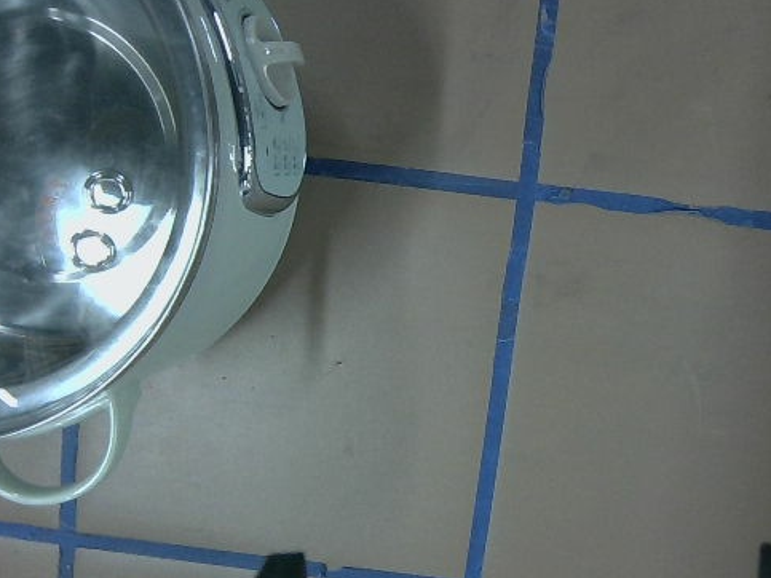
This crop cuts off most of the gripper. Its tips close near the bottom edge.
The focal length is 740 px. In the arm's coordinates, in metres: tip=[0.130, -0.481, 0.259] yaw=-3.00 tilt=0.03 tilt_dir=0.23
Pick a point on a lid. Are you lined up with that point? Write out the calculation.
Lid: pixel (83, 154)
Going straight down, the gripper lands at: (508, 356)
Gap right in the image ≈ -0.210 m
Gap up in the image ≈ 0.112 m
Image right, in the arm's axes = (cos(yaw), sin(yaw)) = (cos(-3.00), sin(-3.00)) = (-0.990, -0.141)
Image up, in the arm's axes = (-sin(yaw), cos(yaw)) = (0.141, -0.990)
Move = gap right × image right + gap up × image up = -0.210 × (-0.990, -0.141) + 0.112 × (0.141, -0.990) = (0.224, -0.081) m
New position = tip + move = (0.130, -0.481) + (0.224, -0.081) = (0.354, -0.562) m
Distance to move = √(0.224² + (-0.081)²) = 0.238 m
Lined up (within 0.02 m)? 0.238 ≥ 0.02, so no
